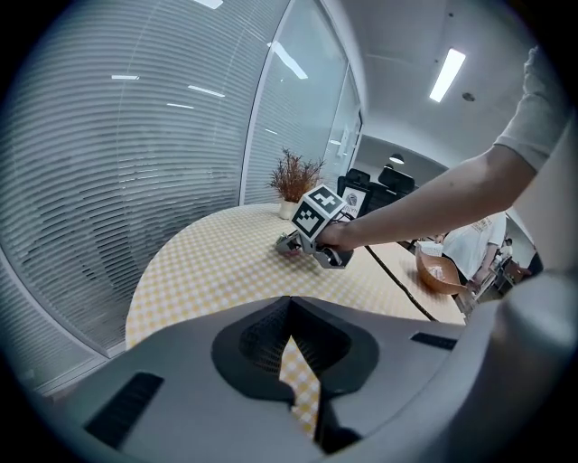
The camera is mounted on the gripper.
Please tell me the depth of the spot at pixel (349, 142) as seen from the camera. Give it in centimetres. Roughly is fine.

210 cm

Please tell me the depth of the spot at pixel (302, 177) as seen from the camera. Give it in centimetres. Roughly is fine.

47 cm

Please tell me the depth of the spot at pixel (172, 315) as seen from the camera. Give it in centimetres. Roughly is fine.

16 cm

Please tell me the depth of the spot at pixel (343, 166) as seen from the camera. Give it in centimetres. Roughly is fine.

235 cm

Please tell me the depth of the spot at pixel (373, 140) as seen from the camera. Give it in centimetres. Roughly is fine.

266 cm

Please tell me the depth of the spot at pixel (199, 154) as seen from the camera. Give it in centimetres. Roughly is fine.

45 cm

